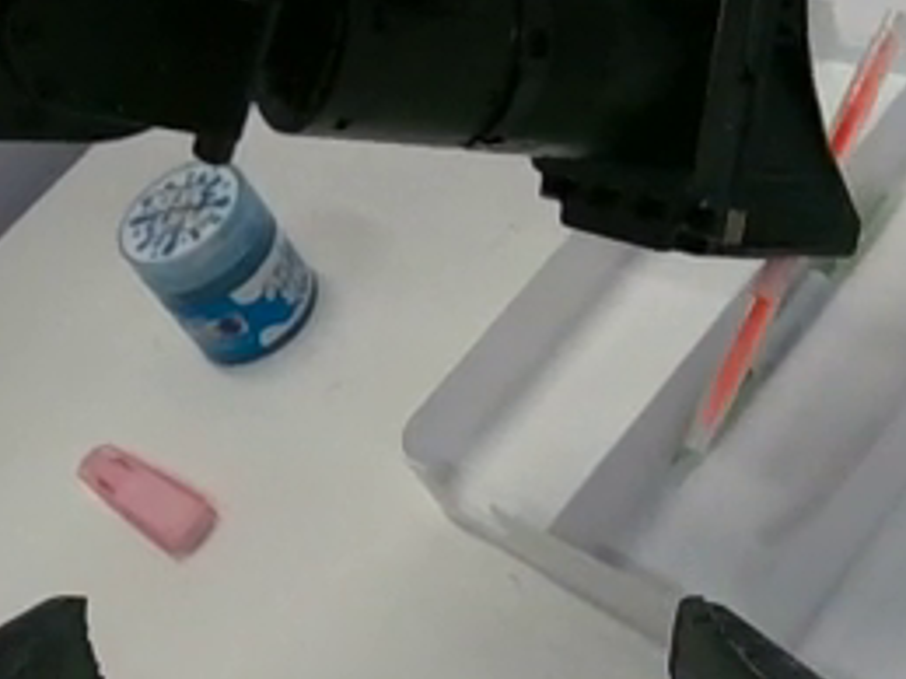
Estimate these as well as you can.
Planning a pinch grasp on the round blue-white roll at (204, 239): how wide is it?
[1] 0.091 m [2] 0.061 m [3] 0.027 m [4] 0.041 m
[2]
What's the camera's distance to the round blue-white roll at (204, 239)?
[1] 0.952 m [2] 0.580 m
[2]
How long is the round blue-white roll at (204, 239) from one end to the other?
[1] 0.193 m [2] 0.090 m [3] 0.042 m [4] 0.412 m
[2]
